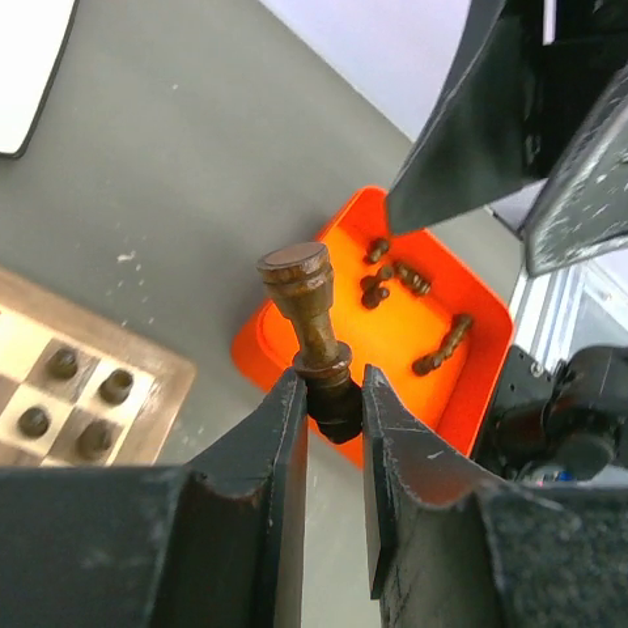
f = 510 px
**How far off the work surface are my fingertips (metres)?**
The tips are 0.219 m up.

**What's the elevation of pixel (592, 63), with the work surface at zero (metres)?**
It's 0.281 m up.

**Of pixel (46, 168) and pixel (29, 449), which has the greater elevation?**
It's pixel (29, 449).

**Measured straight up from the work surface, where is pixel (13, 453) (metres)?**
It's 0.025 m up.

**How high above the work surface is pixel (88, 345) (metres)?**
It's 0.025 m up.

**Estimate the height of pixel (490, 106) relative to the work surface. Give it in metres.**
It's 0.257 m up.

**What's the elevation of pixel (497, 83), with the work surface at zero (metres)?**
Its height is 0.262 m.

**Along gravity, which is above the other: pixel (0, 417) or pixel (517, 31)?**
Pixel (517, 31) is higher.

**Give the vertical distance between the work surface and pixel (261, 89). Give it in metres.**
Its height is 0.000 m.

